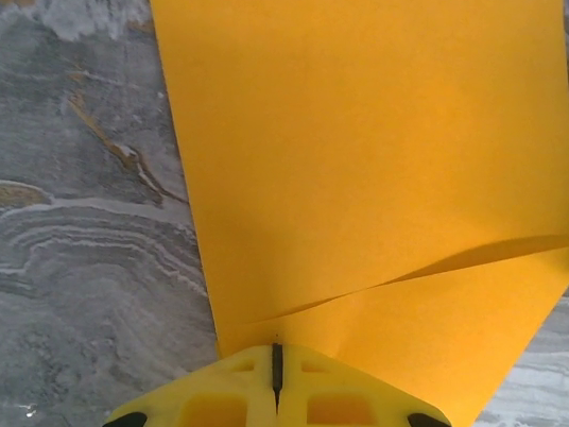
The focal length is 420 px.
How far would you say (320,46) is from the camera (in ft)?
0.292

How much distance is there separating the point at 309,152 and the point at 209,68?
0.089 ft

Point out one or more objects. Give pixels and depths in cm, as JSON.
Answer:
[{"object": "paper", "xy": [372, 150], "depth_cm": 9.6}]

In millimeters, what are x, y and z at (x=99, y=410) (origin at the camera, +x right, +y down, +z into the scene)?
(-39, 42, 87)

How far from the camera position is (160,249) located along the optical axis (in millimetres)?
86

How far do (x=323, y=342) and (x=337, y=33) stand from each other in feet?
0.228

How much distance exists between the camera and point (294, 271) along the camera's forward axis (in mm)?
94

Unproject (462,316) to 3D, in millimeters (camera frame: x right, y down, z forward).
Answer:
(46, 26, 109)

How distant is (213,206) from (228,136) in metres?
0.015

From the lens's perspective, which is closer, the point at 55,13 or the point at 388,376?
the point at 55,13

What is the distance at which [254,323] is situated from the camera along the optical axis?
0.093 metres

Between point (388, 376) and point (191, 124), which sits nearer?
point (191, 124)

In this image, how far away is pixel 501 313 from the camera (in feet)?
0.369

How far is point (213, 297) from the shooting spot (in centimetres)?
9.0

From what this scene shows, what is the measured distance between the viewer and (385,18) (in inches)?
3.63

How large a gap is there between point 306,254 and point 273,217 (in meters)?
0.012

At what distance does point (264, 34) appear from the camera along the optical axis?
86 mm
